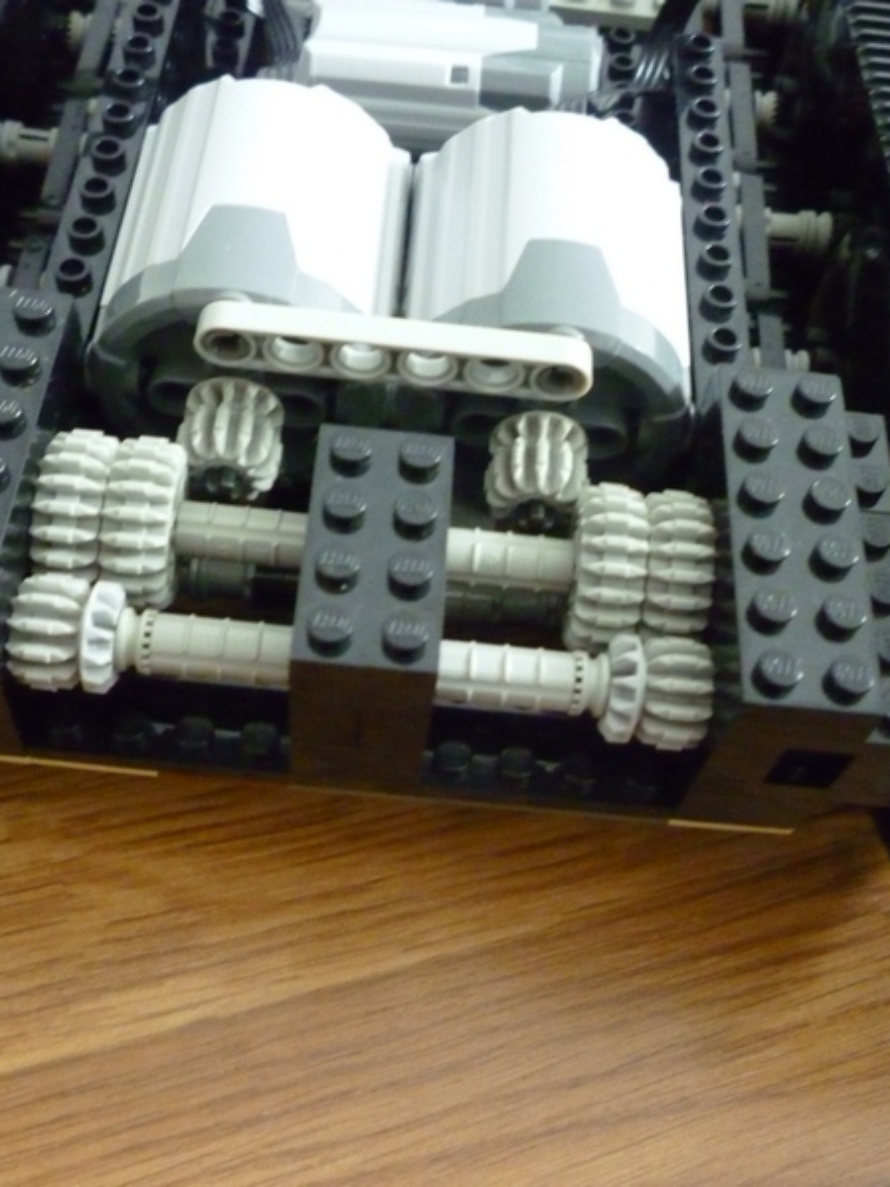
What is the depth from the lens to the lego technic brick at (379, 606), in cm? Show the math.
Edges: (386, 429), (350, 784)
Actual size across the view ≈ 4.3 cm
Apparent size = √((386 − 350)² + (784 − 429)²) = 357 px
Focal length ≈ 1320 px
Distance = focal length × actual size / apparent size = 1320 × 4.3 / 357 = 15.9 cm
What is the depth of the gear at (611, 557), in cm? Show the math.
Edges: (614, 483), (595, 652)
Actual size across the view ≈ 2.1 cm
Apparent size = √((614 − 595)² + (652 − 483)²) = 170 px
Distance = focal length × actual size / apparent size = 1320 × 2.1 / 170 = 16.3 cm
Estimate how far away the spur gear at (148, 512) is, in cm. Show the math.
Edges: (154, 437), (135, 606)
Actual size across the view ≈ 2.1 cm
Apparent size = √((154 − 135)² + (606 − 437)²) = 170 px
Distance = focal length × actual size / apparent size = 1320 × 2.1 / 170 = 16.3 cm
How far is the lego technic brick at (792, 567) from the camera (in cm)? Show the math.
Edges: (824, 373), (786, 824)
Actual size across the view ≈ 5.6 cm
Apparent size = √((824 − 786)² + (824 − 373)²) = 453 px
Distance = focal length × actual size / apparent size = 1320 × 5.6 / 453 = 16.3 cm
